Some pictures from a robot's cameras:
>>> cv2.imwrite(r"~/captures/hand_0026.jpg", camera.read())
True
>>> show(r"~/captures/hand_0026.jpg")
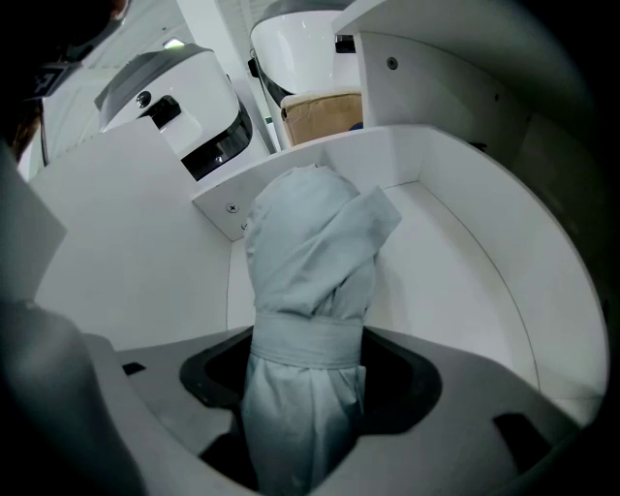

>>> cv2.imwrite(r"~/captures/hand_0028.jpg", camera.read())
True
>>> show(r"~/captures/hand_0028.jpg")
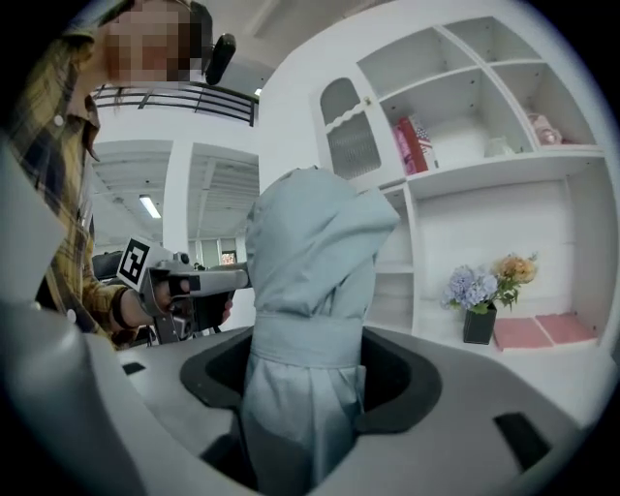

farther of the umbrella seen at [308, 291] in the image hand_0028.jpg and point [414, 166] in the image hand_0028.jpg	Point [414, 166] in the image hand_0028.jpg.
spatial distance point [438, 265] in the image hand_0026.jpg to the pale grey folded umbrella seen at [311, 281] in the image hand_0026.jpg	123 millimetres.
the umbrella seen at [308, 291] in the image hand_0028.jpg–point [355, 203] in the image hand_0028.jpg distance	62 millimetres.
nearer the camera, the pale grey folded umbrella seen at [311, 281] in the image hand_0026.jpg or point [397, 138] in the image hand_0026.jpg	The pale grey folded umbrella seen at [311, 281] in the image hand_0026.jpg.
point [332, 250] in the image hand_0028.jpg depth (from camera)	84 millimetres.
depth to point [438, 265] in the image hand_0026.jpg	111 millimetres.
